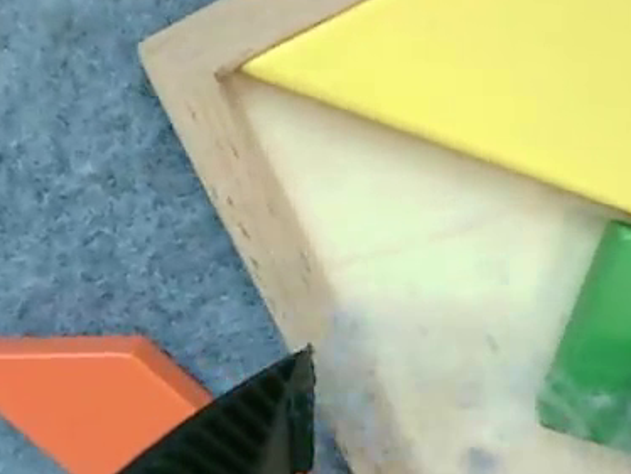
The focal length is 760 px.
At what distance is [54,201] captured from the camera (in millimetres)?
134

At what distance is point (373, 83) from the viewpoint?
11.3 cm

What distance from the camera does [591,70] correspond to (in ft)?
0.36

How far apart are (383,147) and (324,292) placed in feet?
0.09

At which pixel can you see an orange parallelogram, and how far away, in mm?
(103, 400), 130 mm

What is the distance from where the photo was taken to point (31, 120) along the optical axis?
131 mm

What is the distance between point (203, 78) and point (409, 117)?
0.103 feet

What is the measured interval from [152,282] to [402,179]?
0.155 feet

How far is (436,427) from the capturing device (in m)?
0.13

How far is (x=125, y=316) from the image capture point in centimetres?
13.7

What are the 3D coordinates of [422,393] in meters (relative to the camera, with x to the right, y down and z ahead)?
(0.019, 0.028, 0.133)

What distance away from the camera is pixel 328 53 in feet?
0.37

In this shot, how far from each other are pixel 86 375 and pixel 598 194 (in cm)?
8.8

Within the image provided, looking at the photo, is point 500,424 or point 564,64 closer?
point 564,64

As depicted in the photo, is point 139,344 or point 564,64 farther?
point 139,344

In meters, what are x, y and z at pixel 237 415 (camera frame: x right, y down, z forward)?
(-0.011, 0.026, 0.111)

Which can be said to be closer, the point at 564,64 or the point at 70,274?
the point at 564,64

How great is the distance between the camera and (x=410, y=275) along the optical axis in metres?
0.13
